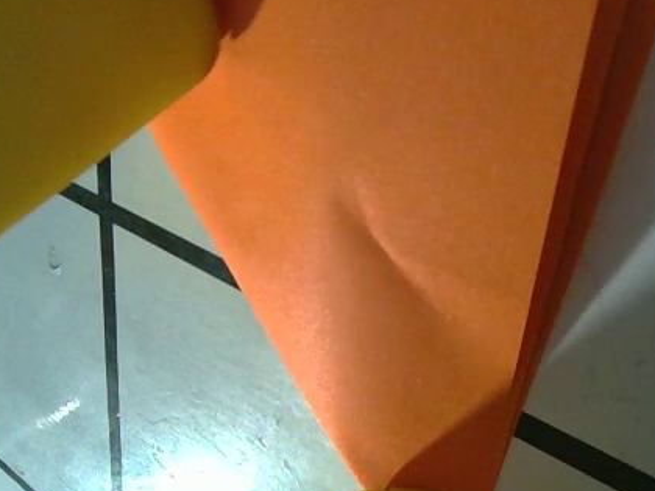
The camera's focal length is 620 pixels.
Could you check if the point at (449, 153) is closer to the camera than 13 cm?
yes
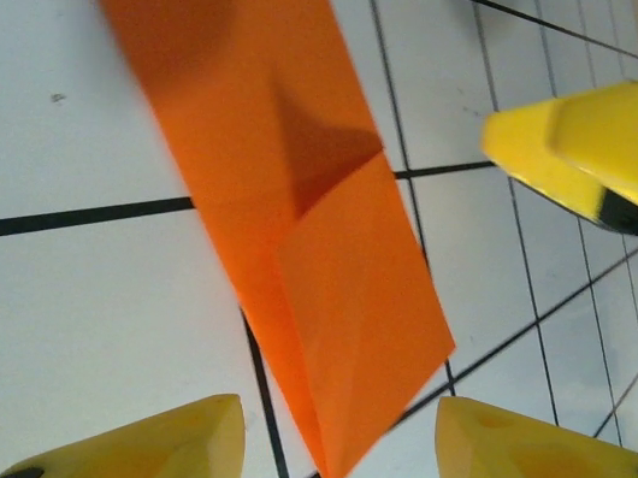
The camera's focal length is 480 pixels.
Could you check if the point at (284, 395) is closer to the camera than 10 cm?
no
